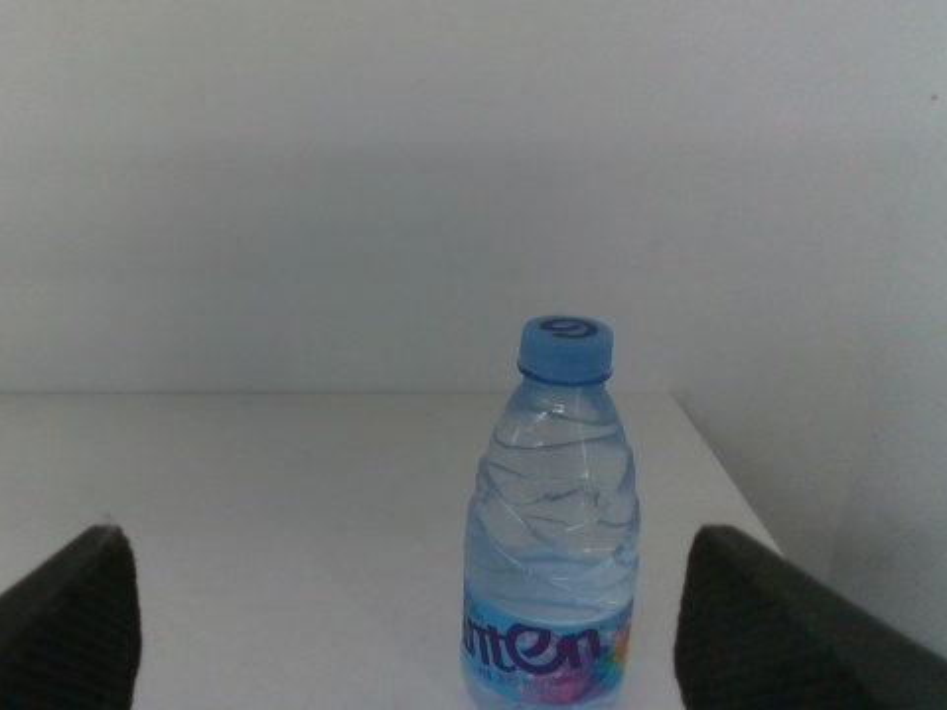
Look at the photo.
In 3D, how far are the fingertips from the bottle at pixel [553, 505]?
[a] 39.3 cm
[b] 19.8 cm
b
